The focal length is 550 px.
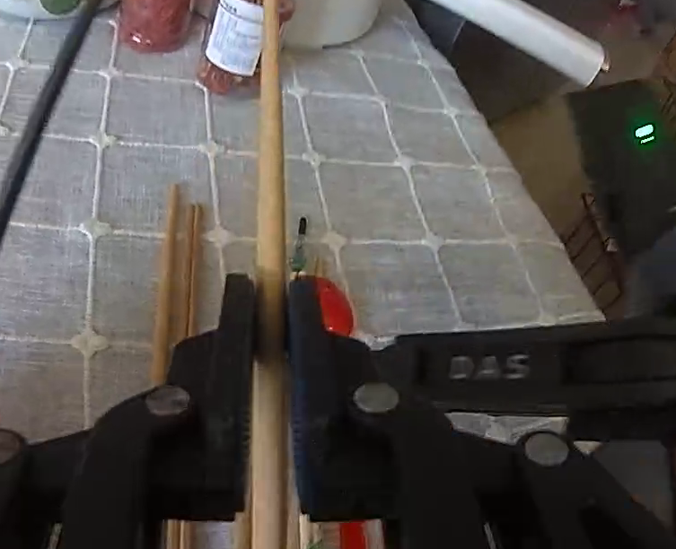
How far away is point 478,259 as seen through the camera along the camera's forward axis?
14.91 inches

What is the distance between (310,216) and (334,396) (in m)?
0.270

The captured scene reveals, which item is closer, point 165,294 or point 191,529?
point 191,529

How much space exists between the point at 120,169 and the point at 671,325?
30.0 centimetres

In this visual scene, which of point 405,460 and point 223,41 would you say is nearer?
point 405,460

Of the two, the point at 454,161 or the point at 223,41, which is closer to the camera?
the point at 223,41

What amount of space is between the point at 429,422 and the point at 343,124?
357 millimetres

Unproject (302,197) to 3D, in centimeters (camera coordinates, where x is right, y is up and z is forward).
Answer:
(-2.3, 5.0, 35.5)

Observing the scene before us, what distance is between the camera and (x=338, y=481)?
7.4 cm

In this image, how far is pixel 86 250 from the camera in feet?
0.906

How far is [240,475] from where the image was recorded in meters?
0.073

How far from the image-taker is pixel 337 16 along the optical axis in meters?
0.420

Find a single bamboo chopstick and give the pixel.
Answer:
(268,126)

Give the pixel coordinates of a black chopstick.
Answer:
(22, 165)

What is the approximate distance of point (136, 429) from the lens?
0.074 meters

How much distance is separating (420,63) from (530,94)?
706 millimetres

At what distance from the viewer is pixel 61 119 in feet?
1.031

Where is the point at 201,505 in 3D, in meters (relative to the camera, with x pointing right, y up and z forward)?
(-0.018, -0.033, 0.071)

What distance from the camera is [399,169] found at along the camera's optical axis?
402 mm
